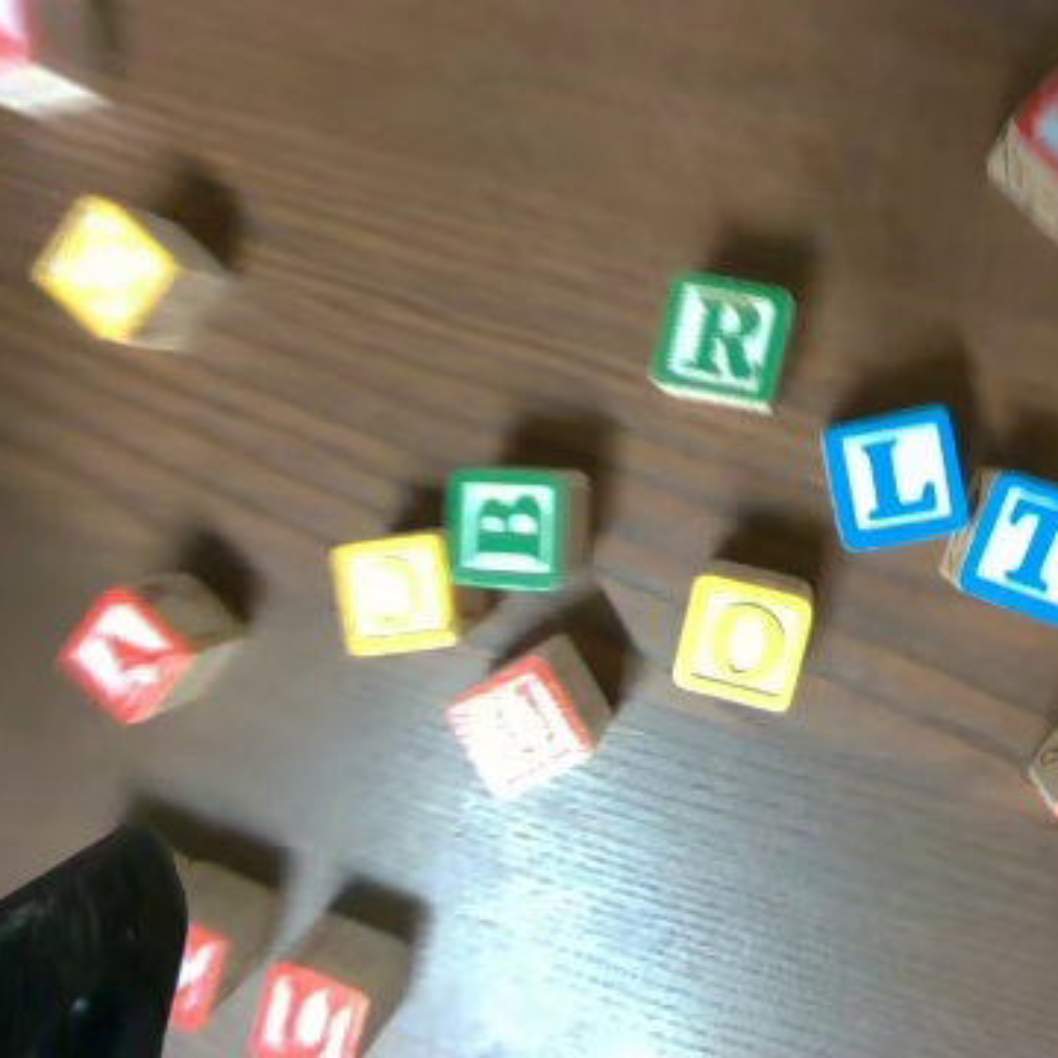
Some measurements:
what depth is the yellow-topped cube near <750, 603> at
[a] 237 mm [b] 1119 mm [c] 515 mm
[a]
Not the length, the width: how wide is the yellow-topped cube near <750, 603>?
[a] 30 mm [b] 53 mm
[a]
